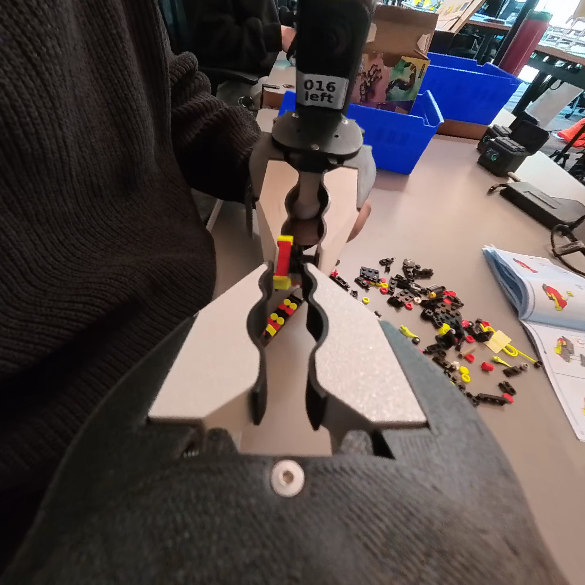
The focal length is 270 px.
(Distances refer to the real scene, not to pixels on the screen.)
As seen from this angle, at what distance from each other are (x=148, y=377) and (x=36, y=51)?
0.612 feet

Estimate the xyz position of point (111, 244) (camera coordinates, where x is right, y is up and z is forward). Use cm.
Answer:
(-14.6, 3.9, 21.8)

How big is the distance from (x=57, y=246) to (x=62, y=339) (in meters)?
0.060

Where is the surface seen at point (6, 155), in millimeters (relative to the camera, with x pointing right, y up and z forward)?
(-144, 69, 135)

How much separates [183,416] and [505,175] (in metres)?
0.779

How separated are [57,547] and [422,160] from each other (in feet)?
2.409

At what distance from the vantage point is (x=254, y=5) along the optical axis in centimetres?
83.3

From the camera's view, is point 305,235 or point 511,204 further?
point 511,204

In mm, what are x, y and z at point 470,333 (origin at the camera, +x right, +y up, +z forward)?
(200, -46, 312)

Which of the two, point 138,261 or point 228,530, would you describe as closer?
point 228,530

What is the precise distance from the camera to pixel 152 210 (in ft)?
0.886

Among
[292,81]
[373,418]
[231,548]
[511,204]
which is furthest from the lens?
[292,81]

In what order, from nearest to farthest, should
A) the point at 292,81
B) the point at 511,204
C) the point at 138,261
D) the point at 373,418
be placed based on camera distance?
the point at 373,418
the point at 138,261
the point at 511,204
the point at 292,81

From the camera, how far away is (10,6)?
0.125m

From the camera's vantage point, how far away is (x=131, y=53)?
0.676 feet

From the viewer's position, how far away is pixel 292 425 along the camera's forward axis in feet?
0.751

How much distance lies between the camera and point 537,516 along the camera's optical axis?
211mm

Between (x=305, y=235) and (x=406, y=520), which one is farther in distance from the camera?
(x=305, y=235)

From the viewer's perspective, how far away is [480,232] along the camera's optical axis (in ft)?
1.483

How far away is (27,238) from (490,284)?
1.547 ft

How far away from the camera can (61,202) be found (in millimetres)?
173

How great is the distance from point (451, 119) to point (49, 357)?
37.34 inches

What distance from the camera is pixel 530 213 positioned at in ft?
1.654
